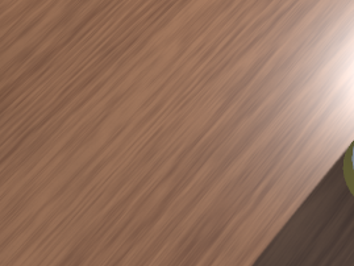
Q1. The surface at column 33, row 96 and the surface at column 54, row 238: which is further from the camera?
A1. surface at column 33, row 96

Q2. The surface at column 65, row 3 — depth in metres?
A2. 0.288

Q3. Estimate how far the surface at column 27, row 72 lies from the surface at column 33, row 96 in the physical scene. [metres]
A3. 0.018

